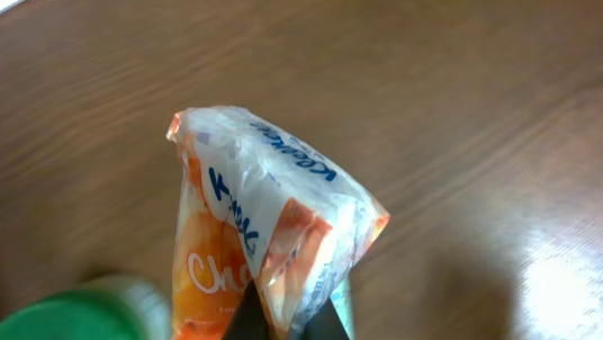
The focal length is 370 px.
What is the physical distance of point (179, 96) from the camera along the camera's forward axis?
0.26 meters

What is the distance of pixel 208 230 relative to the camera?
4.17 inches

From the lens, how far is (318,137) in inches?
10.42

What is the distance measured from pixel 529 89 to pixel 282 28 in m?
0.20

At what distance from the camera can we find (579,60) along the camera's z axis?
1.007 ft

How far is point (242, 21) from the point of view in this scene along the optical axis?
0.27 m

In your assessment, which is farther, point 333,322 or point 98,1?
point 98,1

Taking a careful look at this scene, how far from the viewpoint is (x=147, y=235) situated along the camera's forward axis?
23.8cm

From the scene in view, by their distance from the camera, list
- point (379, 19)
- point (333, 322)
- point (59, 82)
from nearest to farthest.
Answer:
point (333, 322), point (59, 82), point (379, 19)

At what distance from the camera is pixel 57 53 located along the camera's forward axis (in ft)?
0.81

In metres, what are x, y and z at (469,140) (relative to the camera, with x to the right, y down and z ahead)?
(0.128, -0.023, 0.281)

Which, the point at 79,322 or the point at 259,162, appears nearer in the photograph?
the point at 259,162

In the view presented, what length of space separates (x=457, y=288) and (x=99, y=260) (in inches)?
9.64

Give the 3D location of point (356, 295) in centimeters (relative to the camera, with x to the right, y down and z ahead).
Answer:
(3.7, 8.6, 25.1)

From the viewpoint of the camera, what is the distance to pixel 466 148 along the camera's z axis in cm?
28.0

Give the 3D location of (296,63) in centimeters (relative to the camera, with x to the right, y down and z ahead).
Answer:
(-0.4, -7.9, 27.2)

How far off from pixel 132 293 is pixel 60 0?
0.706 ft

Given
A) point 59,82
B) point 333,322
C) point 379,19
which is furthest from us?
point 379,19

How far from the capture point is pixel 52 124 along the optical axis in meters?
0.24

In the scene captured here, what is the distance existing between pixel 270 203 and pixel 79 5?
26.5 cm

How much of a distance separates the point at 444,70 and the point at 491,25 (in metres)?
0.06

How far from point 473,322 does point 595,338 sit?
9.5 cm

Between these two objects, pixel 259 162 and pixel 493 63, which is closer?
pixel 259 162
